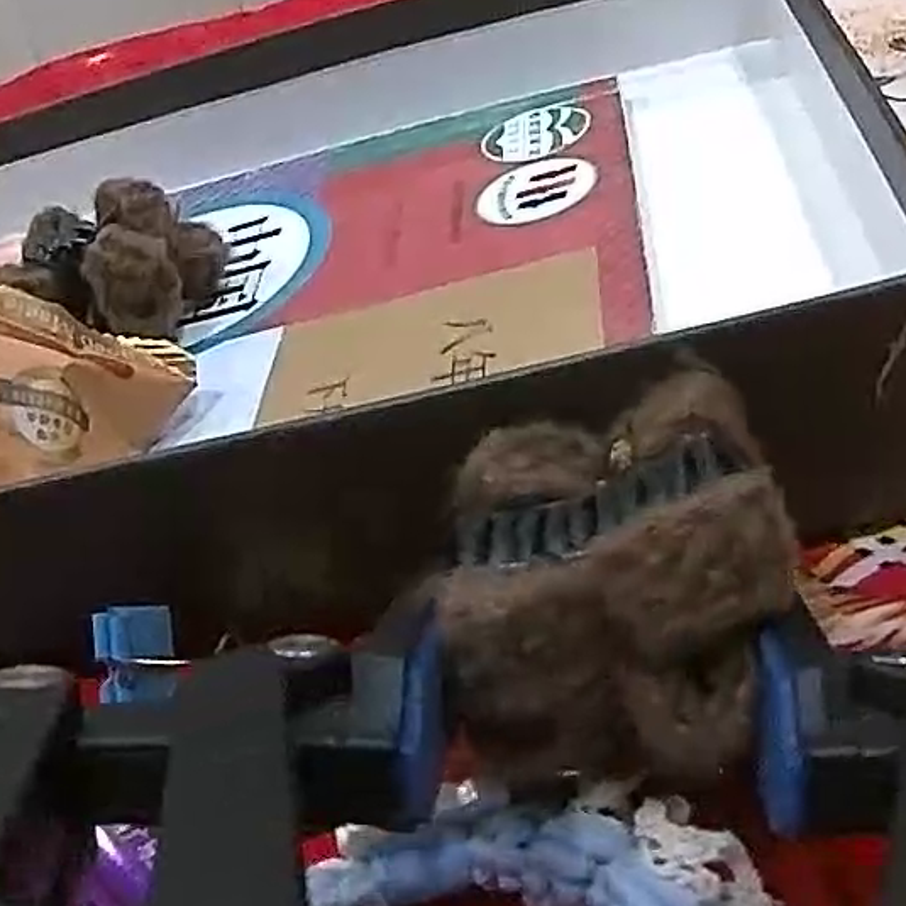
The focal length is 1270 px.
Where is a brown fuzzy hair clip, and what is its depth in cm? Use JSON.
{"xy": [625, 561], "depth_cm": 12.2}
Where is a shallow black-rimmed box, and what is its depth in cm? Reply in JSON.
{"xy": [803, 256], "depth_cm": 24.8}
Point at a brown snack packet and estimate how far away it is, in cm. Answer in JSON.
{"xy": [33, 393], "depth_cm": 22.0}
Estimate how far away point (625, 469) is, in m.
0.140
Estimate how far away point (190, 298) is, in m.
0.290
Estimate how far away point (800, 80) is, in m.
0.302
